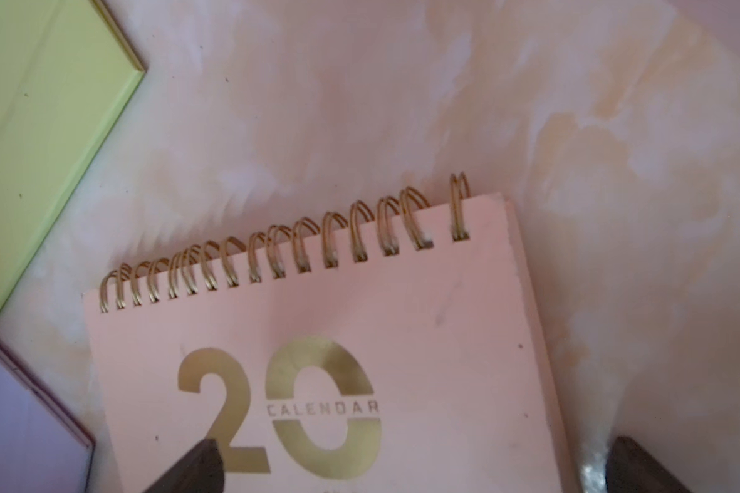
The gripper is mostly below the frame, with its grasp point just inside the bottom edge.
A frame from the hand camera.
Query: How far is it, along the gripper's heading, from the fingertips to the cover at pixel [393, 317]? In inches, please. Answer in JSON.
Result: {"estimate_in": 0.7}
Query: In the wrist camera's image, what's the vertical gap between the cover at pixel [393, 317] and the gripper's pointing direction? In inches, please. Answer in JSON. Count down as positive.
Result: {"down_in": -1.0}
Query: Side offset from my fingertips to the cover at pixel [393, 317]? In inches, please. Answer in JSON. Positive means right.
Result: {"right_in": -0.2}
